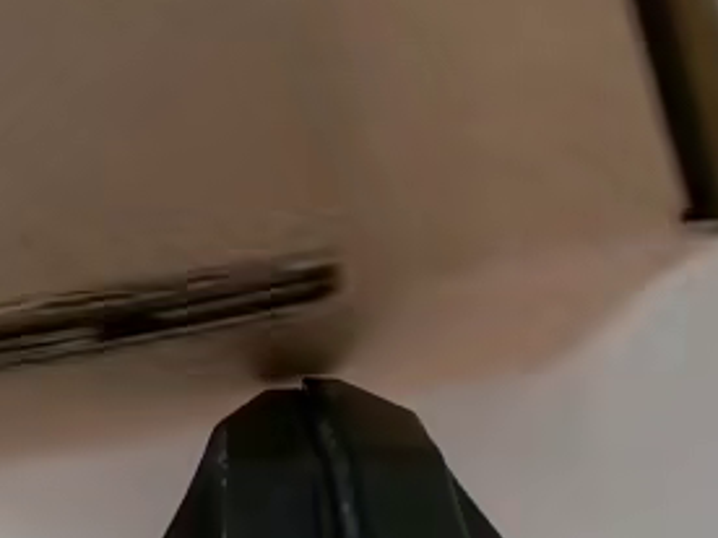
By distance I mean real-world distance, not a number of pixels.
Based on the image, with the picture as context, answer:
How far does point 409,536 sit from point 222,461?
1.6cm

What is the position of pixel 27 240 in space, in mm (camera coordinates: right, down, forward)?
(-25, -2, 75)

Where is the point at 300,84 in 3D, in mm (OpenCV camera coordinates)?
(-4, -14, 77)

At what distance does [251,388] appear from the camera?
0.097 m

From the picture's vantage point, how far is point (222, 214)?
0.075m

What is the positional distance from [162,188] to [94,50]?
1.3 centimetres

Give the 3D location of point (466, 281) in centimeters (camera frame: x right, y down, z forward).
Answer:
(0.8, 0.1, 7.6)

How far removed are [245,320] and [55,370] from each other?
16mm

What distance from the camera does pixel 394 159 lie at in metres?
0.076

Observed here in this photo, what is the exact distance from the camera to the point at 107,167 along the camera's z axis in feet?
0.249

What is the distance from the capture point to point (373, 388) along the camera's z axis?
0.323 ft

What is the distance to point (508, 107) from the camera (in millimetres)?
77

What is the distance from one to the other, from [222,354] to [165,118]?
0.76 inches

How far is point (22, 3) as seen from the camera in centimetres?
8.0

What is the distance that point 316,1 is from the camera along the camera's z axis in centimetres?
7.9

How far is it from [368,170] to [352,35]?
0.035 ft

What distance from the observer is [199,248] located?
2.92 inches
